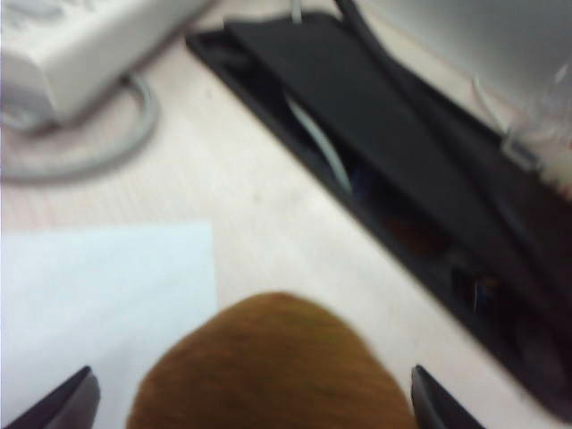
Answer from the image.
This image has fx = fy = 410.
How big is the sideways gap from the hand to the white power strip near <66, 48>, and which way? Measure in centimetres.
Left: 8 centimeters
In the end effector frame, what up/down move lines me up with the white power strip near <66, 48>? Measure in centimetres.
Up: 5 centimeters
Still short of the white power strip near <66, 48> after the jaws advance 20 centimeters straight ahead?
No
